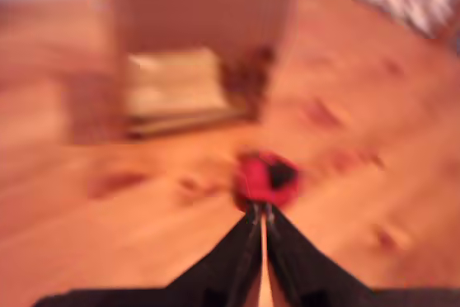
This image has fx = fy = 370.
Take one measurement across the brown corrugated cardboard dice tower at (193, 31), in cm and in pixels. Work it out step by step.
Physical size ≈ 15.7 cm
Opposite edges: (117, 35), (284, 28)
Size in pixels = √((284 − 117)² + (35 − 28)²) = 167 px
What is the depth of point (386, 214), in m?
0.37
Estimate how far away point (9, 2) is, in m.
0.58
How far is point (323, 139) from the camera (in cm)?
44.6
